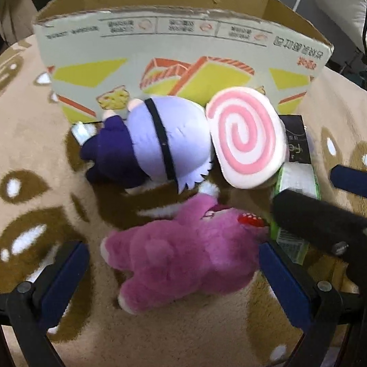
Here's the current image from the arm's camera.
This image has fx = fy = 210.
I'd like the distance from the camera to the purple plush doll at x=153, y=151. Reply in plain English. The range from the camera to the purple plush doll at x=153, y=151 is 5.6 inches.
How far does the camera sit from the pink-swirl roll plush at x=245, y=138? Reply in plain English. Relative to the camera, the pink-swirl roll plush at x=245, y=138 sits at a depth of 5.5 inches.
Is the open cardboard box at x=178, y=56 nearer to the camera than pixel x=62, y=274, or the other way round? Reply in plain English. From the camera's viewpoint, the closer of pixel x=62, y=274 and the open cardboard box at x=178, y=56 is pixel x=62, y=274.
